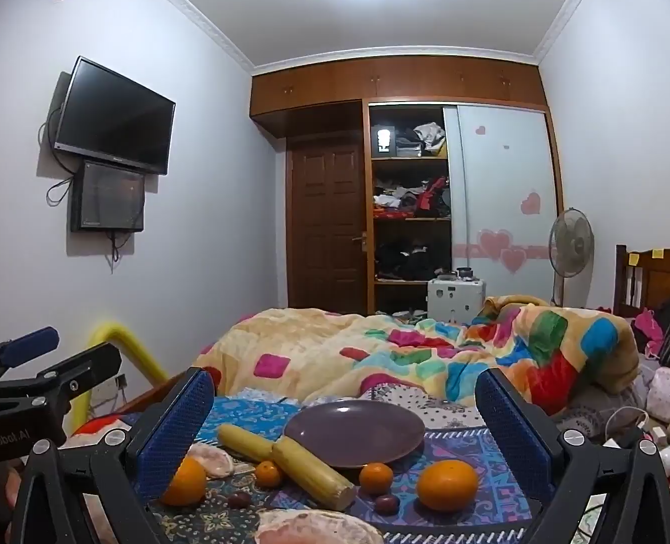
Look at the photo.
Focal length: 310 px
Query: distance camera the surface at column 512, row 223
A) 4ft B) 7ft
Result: B
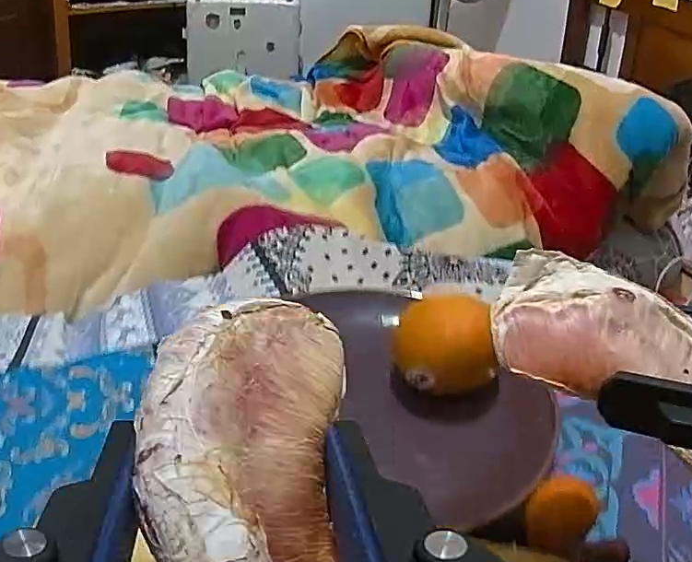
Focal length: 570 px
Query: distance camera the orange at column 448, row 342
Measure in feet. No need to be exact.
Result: 1ft
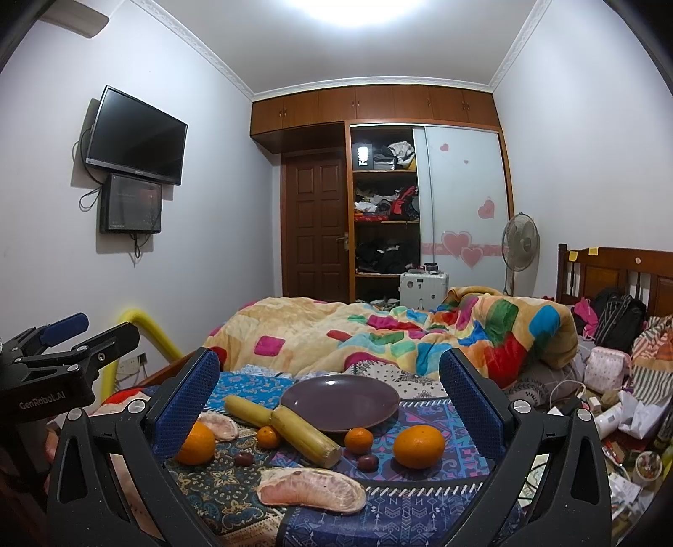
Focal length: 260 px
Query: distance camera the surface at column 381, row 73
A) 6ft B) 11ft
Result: A
